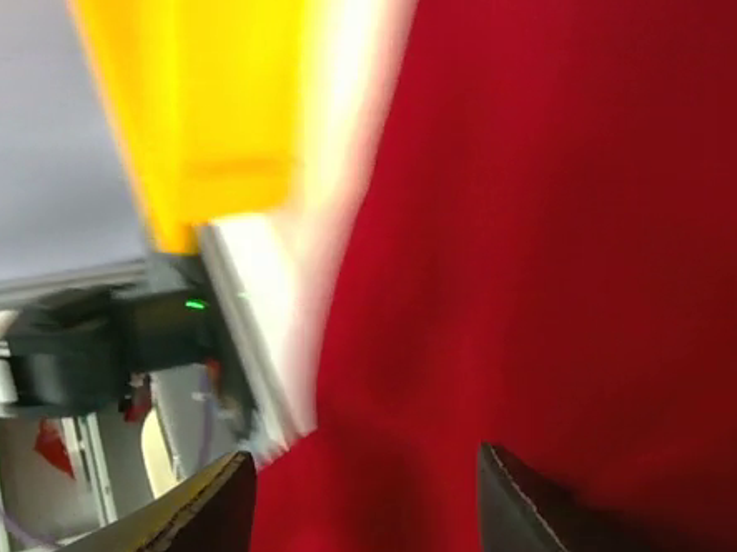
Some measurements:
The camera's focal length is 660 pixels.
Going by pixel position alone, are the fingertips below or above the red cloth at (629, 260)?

below

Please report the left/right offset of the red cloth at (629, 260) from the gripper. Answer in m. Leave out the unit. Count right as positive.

+0.053

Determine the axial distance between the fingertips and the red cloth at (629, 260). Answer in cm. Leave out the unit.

1.9

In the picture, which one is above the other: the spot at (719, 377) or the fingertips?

the spot at (719, 377)

